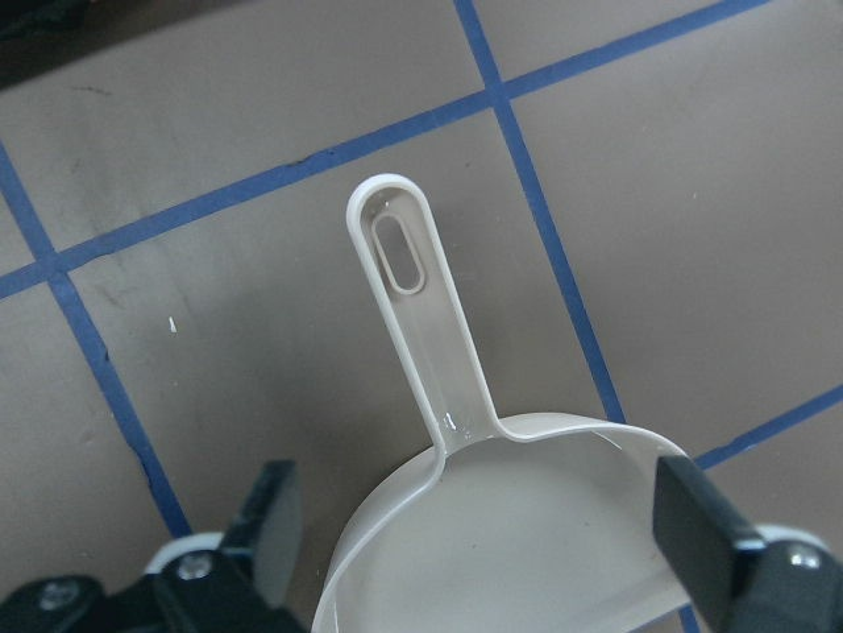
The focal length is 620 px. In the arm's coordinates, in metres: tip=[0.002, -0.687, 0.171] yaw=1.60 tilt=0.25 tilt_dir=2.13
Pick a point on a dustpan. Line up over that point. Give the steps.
Dustpan: at (516, 526)
Where the gripper would land: (414, 390)
Gap right in the picture: about 0.066 m
Gap up in the picture: about -0.093 m
Picture right, in the arm's axes = (cos(yaw), sin(yaw)) = (cos(1.60), sin(1.60)) = (-0.029, 1.000)
Picture up, in the arm's axes = (-sin(yaw), cos(yaw)) = (-1.000, -0.029)
Move = gap right * picture right + gap up * picture up = 0.066 * (-0.029, 1.000) + (-0.093) * (-1.000, -0.029) = (0.091, 0.069) m
Target = tip + move = (0.002, -0.687) + (0.091, 0.069) = (0.093, -0.618) m
Length of the move = sqrt(0.091^2 + 0.069^2) = 0.114 m
Lined up to begin with (within 0.02 m)? 0.114 >= 0.02, so no
